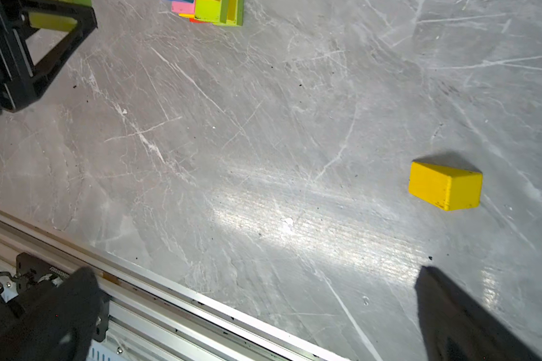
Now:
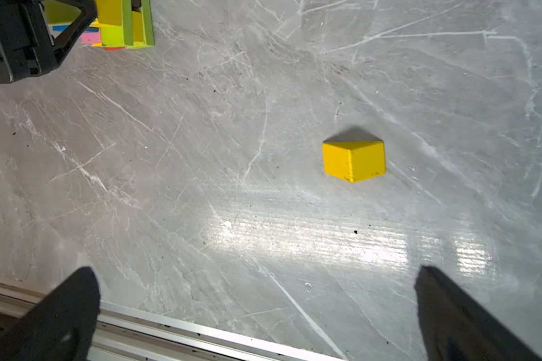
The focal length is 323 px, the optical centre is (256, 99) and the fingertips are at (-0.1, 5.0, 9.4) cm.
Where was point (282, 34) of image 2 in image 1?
[388, 40]
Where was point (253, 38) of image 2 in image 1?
[355, 39]
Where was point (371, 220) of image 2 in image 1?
[450, 249]
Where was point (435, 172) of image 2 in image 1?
[535, 216]
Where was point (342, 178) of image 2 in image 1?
[432, 203]
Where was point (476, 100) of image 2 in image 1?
out of view
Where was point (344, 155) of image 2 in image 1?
[442, 181]
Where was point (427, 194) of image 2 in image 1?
[520, 237]
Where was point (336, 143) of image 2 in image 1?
[429, 165]
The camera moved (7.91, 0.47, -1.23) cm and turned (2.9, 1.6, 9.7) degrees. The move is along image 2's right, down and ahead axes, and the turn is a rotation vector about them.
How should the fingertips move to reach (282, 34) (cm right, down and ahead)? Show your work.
In image 1: (388, 40)
Lens distortion: small
Without the rotation = (388, 40) rotated by (-2.9, -1.6, -9.7) degrees = (366, 37)
Disparity in x = 366 - 282 = 84 px
Pixels from centre = 366 - 256 = 110 px
Depth = (focal length * move right - pixels from centre * move ahead) / disparity = (323 * 7.91 - 110 * (-1.23)) / 84 = (2554.93 - (-135.3)) / 84 = 2690.23 / 84 = 32.0 cm
Right of the camera ~ 2.5 cm
Down from the camera ~ -6.0 cm
From the fingertips = (right, down, depth) - fingertips = (2.5, -6.0, 32.0) - (-0.1, 5.0, 9.4) = (2.6, -11.0, 22.6) cm
Would the fingertips close on that exact spot? no
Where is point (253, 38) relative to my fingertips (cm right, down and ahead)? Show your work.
In image 1: (355, 39)
Lens distortion: small
Without the rotation = (355, 39) rotated by (-2.9, -1.6, -9.7) degrees = (334, 41)
Disparity in x = 334 - 253 = 81 px
Pixels from centre = 334 - 256 = 78 px
Depth = (focal length * move right - pixels from centre * move ahead) / disparity = (323 * 7.91 - 78 * (-1.23)) / 81 = (2554.93 - (-95.94)) / 81 = 2650.87 / 81 = 32.7 cm
Right of the camera ~ -0.3 cm
Down from the camera ~ -5.8 cm
From the fingertips = (right, down, depth) - fingertips = (-0.3, -5.8, 32.7) - (-0.1, 5.0, 9.4) = (-0.2, -10.8, 23.3) cm
Would the fingertips close on that exact spot? no
